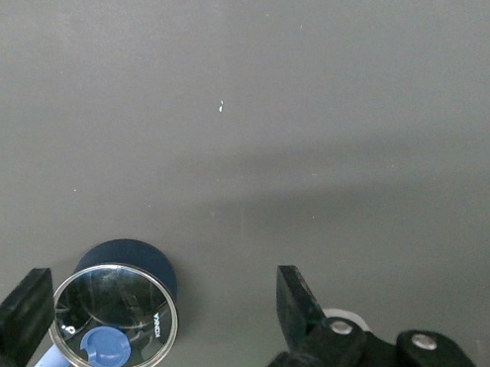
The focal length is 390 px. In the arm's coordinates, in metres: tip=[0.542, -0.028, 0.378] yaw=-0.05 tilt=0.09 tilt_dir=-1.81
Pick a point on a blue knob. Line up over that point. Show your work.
Blue knob: pixel (107, 347)
Spot straight below the gripper: (187, 143)
Error right in the picture ≈ -0.102 m
Error up in the picture ≈ -0.235 m
Picture right, in the arm's axes = (cos(yaw), sin(yaw)) = (cos(-0.05), sin(-0.05)) = (0.999, -0.050)
Picture up, in the arm's axes = (-sin(yaw), cos(yaw)) = (0.050, 0.999)
Move = error right × picture right + error up × picture up = -0.102 × (0.999, -0.050) + (-0.235) × (0.050, 0.999) = (-0.114, -0.230) m
Target = tip + move = (0.542, -0.028) + (-0.114, -0.230) = (0.428, -0.258) m
Length of the move = √((-0.114)² + (-0.230)²) = 0.257 m
Lined up before the move (within 0.02 m)? 0.257 ≥ 0.02, so no
